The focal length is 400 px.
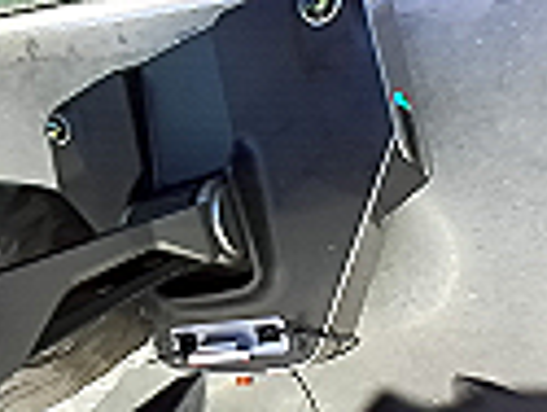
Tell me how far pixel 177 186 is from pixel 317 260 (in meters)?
0.260

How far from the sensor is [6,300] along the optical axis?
0.942 feet

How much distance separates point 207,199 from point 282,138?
0.131 m

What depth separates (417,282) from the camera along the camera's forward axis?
2.596ft

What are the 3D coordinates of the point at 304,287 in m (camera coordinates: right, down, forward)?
(0.042, 0.111, 0.540)

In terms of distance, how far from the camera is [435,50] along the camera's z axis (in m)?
0.699

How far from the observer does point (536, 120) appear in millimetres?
668

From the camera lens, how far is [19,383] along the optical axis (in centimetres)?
41.3

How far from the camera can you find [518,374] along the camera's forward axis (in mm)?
752

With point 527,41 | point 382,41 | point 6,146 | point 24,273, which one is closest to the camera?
point 24,273

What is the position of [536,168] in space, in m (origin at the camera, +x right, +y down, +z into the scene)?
(0.453, -0.064, 0.681)

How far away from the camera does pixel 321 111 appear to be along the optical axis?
1.679 ft

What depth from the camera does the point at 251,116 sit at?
55.9 cm

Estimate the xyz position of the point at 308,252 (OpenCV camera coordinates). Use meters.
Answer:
(0.047, 0.062, 0.532)

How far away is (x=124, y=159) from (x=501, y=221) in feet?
2.224

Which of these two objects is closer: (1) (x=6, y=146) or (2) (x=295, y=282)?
(2) (x=295, y=282)

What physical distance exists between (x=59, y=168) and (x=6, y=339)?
0.543m

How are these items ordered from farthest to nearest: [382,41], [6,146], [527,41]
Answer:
1. [6,146]
2. [527,41]
3. [382,41]

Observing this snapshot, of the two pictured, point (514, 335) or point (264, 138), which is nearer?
point (264, 138)

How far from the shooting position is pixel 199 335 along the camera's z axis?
0.615m

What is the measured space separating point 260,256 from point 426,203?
0.382 metres

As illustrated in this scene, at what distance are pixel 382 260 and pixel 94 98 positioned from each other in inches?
24.81
